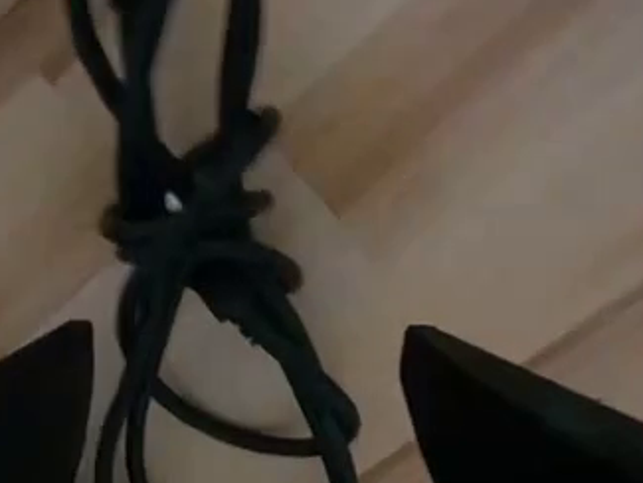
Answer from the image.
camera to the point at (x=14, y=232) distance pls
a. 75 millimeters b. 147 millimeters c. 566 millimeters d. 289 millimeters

b.

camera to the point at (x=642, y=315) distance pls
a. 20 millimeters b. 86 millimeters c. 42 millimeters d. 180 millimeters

d.

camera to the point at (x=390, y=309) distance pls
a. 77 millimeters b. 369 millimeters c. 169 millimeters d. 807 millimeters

c.

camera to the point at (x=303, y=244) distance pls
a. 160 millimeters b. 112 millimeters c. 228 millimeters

a.

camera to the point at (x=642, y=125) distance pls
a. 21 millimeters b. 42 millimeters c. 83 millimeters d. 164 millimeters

d.

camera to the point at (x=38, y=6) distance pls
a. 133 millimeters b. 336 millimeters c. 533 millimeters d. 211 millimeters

a.

